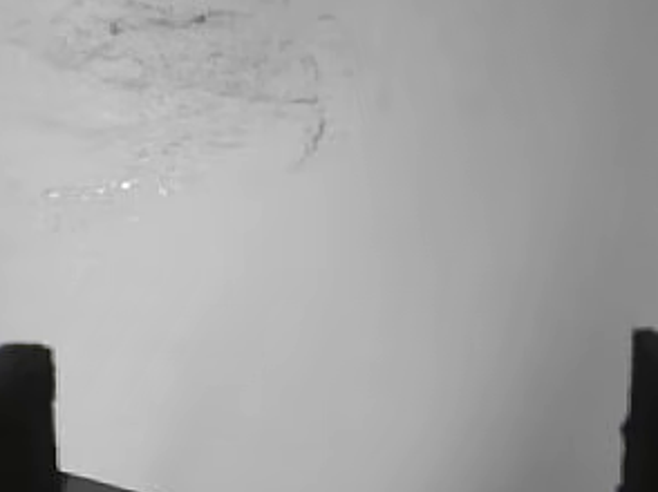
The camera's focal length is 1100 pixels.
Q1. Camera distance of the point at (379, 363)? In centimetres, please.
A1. That's 32.1 cm.

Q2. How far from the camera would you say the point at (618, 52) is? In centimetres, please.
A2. The camera is 28.9 cm from the point at (618, 52).

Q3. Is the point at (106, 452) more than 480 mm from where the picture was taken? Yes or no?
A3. no

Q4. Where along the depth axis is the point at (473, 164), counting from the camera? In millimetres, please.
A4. It's about 300 mm away.

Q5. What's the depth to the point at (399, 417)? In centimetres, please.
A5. That's 32.7 cm.

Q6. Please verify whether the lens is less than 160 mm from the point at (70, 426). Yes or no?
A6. no

